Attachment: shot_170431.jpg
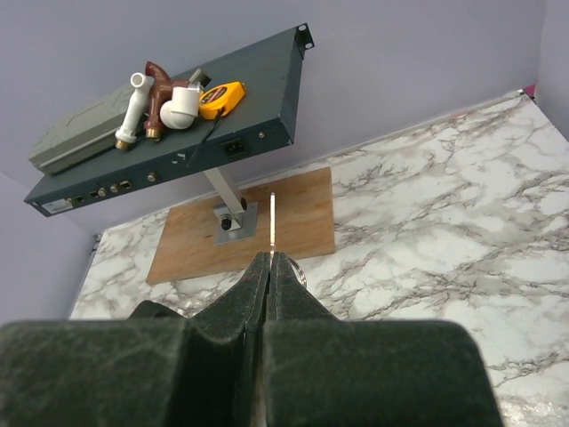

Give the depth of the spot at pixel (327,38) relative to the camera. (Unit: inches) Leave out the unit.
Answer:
25.2
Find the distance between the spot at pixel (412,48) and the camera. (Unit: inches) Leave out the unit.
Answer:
25.9
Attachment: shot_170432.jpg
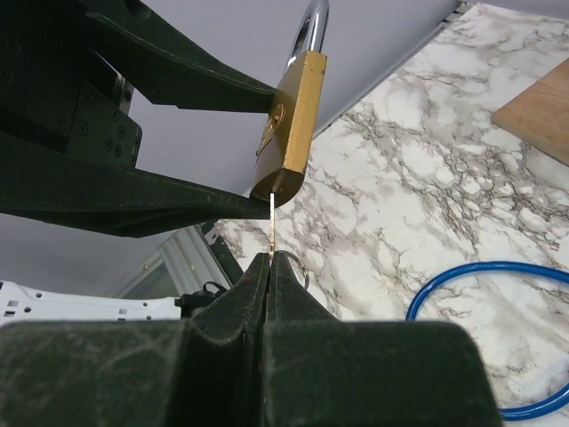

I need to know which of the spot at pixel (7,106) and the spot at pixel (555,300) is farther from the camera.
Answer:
spot at pixel (555,300)
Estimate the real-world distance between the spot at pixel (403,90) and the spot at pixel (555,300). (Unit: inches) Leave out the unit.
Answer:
17.5
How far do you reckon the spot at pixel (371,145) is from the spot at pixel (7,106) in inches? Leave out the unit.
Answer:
23.1
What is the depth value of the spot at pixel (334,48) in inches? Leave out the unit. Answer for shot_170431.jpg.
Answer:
25.8
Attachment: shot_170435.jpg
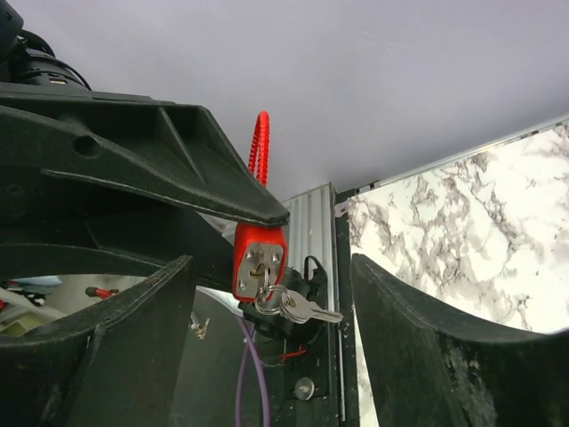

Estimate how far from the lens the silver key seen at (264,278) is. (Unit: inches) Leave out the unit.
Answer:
5.7
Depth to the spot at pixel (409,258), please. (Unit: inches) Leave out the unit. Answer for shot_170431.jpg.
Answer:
23.2
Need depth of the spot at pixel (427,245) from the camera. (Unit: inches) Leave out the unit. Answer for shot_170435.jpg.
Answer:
20.3
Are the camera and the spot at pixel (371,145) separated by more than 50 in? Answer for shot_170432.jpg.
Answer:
no
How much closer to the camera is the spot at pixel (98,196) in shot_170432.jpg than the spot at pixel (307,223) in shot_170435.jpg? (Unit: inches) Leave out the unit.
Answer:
22.2
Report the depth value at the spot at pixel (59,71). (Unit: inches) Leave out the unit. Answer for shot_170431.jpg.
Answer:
26.6
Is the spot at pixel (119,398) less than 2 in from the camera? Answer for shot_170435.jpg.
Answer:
no
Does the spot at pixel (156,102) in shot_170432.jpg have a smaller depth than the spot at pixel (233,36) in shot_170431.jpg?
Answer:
yes
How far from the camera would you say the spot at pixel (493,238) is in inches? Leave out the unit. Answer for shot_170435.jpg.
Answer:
18.4
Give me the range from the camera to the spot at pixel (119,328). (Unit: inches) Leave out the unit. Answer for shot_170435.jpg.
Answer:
3.1
